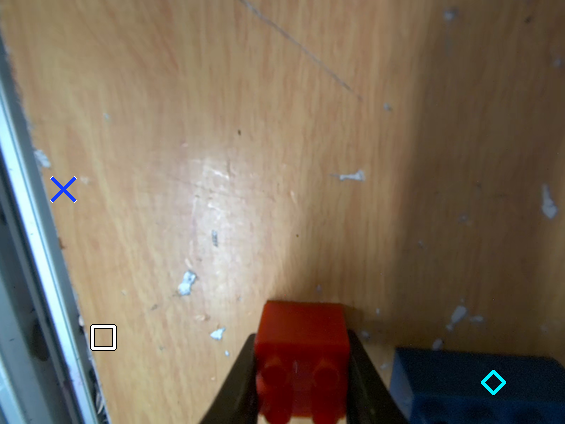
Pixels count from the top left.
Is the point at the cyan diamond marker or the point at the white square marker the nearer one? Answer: the point at the cyan diamond marker
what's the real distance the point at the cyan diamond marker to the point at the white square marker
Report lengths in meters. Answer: 0.162 m
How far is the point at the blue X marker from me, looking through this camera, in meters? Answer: 0.096 m
